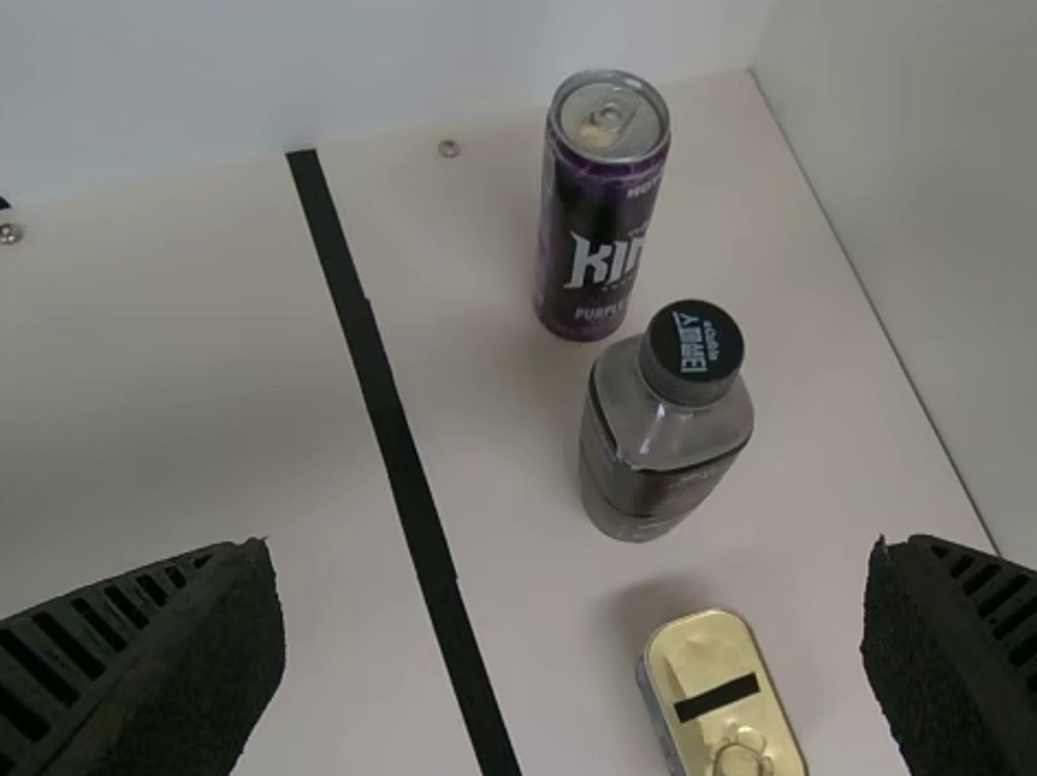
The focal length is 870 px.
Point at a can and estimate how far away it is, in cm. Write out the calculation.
Location: (606, 119)
Edge pixels: (543, 202), (652, 209)
Apparent size = √((652 - 543)² + (209 - 202)²) = 109 px
Actual size ≈ 5.3 cm
Depth = focal length × actual size / apparent size = 870 × 5.3 / 109 = 42.3 cm
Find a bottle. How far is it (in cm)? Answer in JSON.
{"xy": [669, 419], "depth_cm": 35.4}
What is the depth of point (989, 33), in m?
0.407
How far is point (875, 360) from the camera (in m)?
0.545
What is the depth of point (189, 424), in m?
0.463
